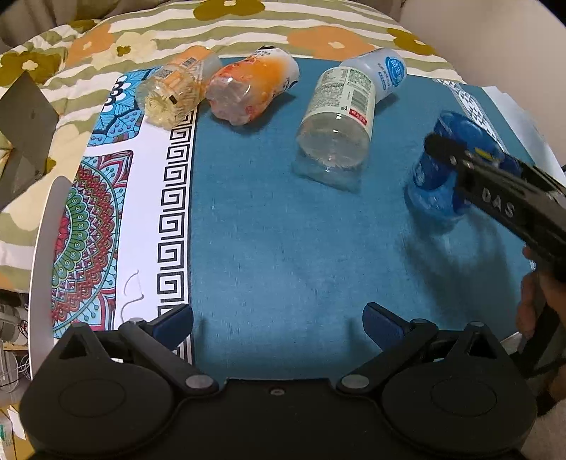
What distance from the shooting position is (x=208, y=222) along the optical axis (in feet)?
0.682

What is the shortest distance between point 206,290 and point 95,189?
0.505 ft

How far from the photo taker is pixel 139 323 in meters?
0.097

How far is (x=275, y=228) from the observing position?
211 mm

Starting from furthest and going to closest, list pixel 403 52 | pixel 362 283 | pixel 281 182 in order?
pixel 403 52
pixel 281 182
pixel 362 283

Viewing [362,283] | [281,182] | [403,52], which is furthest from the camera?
[403,52]

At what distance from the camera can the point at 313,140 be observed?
0.664 feet

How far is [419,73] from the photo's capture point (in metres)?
0.597

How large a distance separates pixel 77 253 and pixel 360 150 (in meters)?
0.258

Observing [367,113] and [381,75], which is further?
[381,75]

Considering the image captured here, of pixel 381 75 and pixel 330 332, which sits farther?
pixel 381 75

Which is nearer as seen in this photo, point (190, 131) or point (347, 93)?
point (347, 93)

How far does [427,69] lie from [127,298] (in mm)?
958

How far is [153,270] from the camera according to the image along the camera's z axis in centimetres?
19.1

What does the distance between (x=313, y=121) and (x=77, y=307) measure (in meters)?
0.244

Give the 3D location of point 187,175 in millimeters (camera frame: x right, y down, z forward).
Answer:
(-81, -63, 221)

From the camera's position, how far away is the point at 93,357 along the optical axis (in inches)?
2.51

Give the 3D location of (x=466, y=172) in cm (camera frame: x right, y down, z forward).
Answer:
(10.9, -4.2, 12.0)

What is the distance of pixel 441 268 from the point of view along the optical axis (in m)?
0.210

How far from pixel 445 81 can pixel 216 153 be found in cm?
42.6

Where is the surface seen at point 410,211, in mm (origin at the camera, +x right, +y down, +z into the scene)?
(125, -32, 227)

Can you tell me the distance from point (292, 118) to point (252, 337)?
213mm

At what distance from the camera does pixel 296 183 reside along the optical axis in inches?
8.89
